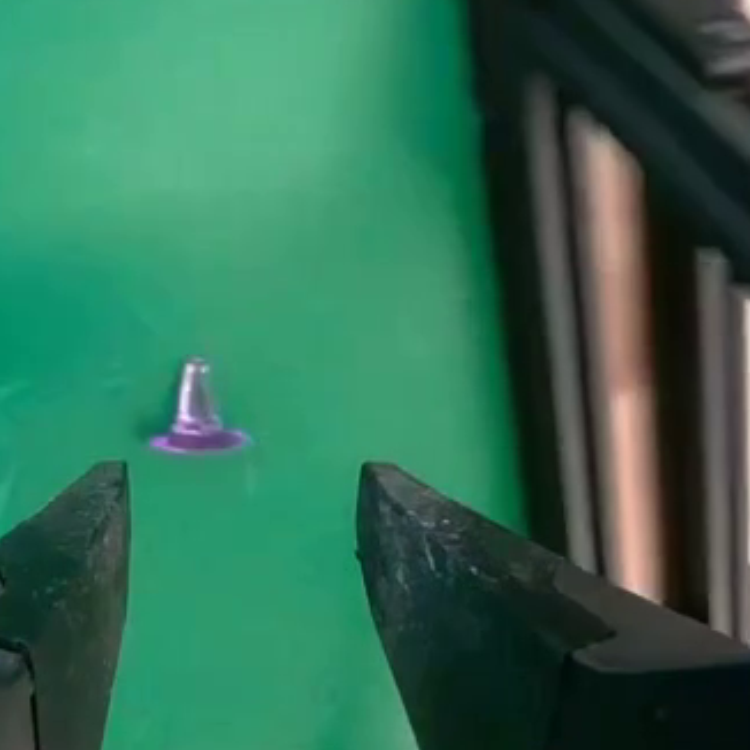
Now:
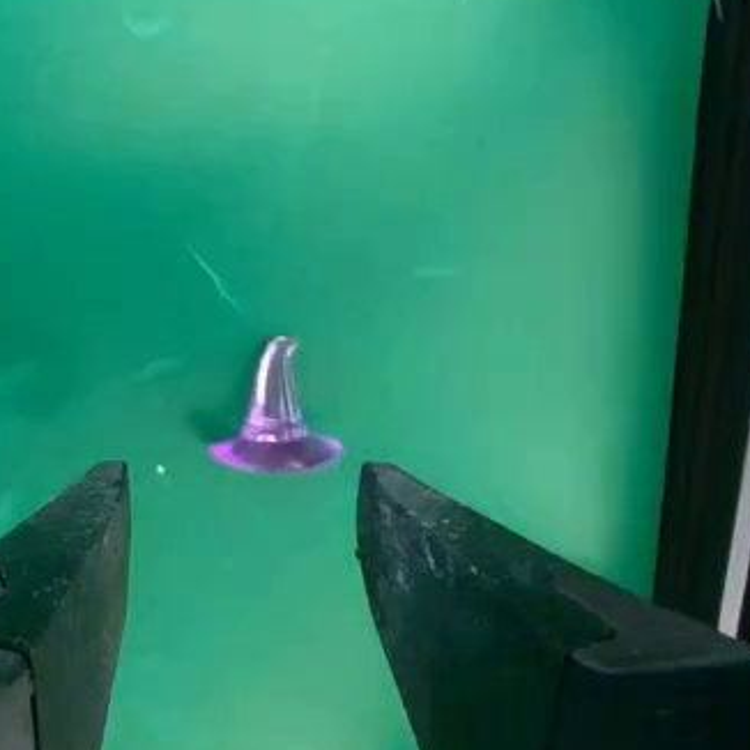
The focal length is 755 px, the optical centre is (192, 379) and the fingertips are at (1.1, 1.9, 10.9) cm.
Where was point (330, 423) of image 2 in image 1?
[241, 422]
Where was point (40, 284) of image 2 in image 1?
[20, 325]
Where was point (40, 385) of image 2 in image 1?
[23, 398]
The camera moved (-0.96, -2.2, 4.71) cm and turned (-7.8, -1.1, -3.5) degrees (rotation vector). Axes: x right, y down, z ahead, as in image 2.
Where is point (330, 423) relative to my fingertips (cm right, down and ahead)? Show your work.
Same point in image 1: (241, 422)
Lens distortion: small
With the camera's turn undone = (241, 422) rotated by (7.8, 1.1, 3.5) degrees = (256, 322)
Disparity in y = 322 − 423 = -101 px
Pixels from centre = 322 − 379 = -57 px
Depth = (focal length × move down − pixels from centre × move ahead) / disparity = (755 × (-2.2) − (-57) × 4.71) / (-101) = (-1661 − (-268.47)) / (-101) = -1392.53 / (-101) = 13.8 cm
Right of the camera = (x − centre x) × depth / focal length = (330 − 192) × 13.8 / 755 = 2.5 cm
Down from the camera = (y − centre y) × depth / focal length = (423 − 379) × 13.8 / 755 = 0.8 cm
From the fingertips = (right, down, depth) − fingertips = (2.5, 0.8, 13.8) − (1.1, 1.9, 10.9) = (1.4, -1.1, 2.9) cm
Between the fingers? no
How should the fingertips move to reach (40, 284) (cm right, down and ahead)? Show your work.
Same point in image 1: (20, 325)
Lens distortion: small
With the camera's turn undone = (20, 325) rotated by (7.8, 1.1, 3.5) degrees = (39, 210)
Disparity in y = 210 − 284 = -74 px
Pixels from centre = 210 − 379 = -169 px
Depth = (focal length × move down − pixels from centre × move ahead) / disparity = (755 × (-2.2) − (-169) × 4.71) / (-74) = (-1661 − (-795.99)) / (-74) = -865.01 / (-74) = 11.7 cm
Right of the camera = (x − centre x) × depth / focal length = (40 − 192) × 11.7 / 755 = -2.4 cm
Down from the camera = (y − centre y) × depth / focal length = (284 − 379) × 11.7 / 755 = -1.5 cm
From the fingertips = (right, down, depth) − fingertips = (-2.4, -1.5, 11.7) − (1.1, 1.9, 10.9) = (-3.5, -3.4, 0.8) cm
Between the fingers? no
